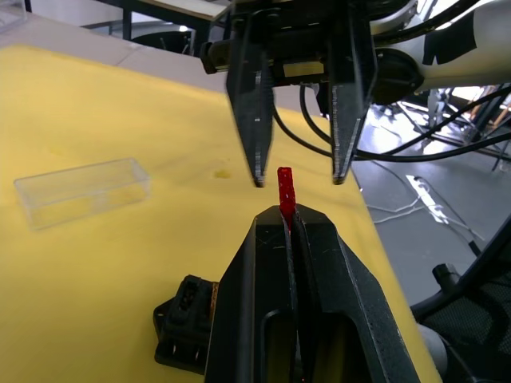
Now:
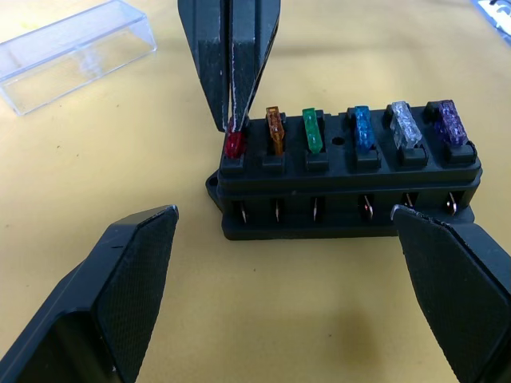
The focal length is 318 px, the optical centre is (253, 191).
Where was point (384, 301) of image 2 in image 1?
out of view
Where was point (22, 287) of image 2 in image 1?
out of view
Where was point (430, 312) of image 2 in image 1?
on the gripper
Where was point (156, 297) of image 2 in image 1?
on the gripper
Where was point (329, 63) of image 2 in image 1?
hidden
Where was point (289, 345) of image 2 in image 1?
out of view
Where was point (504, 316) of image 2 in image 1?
on the gripper
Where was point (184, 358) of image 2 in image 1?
out of view
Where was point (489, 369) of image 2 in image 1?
on the gripper
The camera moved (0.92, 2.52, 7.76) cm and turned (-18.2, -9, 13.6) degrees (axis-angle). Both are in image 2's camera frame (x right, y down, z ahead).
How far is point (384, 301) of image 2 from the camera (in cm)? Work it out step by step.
In image 1: out of view, so can't triangulate
Estimated depth ≈ 10.5 cm
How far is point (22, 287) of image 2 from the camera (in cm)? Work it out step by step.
In image 1: out of view, so can't triangulate
Estimated depth ≈ 11.7 cm
